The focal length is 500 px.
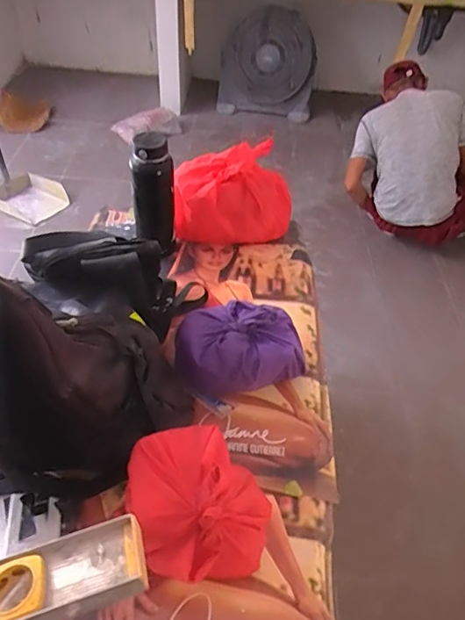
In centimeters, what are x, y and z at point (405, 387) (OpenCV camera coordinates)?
(65.8, 29.5, 188.9)

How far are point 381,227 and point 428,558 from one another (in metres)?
1.616

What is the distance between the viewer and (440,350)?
203.7cm

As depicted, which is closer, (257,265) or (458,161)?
(257,265)

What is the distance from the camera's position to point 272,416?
0.910 m

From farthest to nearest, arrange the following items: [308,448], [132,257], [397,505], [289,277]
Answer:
1. [397,505]
2. [289,277]
3. [308,448]
4. [132,257]

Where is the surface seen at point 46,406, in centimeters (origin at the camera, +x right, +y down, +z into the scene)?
(-21.2, 11.0, 56.9)

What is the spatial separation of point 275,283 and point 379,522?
2.972 feet

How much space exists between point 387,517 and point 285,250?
94.2cm

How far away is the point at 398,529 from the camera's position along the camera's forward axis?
5.124 ft

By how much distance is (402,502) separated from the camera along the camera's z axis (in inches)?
64.26

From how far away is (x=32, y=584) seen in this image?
37.5 cm

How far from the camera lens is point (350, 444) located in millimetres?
1739

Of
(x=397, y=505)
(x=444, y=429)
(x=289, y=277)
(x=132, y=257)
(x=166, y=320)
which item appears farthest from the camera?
(x=444, y=429)

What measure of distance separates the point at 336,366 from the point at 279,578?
1.227 meters

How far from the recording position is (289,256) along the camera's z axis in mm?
1275

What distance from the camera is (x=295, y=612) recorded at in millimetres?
683

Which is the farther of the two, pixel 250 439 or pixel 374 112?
pixel 374 112

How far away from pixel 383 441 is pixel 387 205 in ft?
4.065

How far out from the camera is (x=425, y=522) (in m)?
1.582

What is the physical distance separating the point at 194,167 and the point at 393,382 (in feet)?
3.777

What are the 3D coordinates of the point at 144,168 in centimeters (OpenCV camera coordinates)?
(-19.1, -30.7, 107.6)

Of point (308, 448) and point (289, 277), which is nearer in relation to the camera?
point (308, 448)
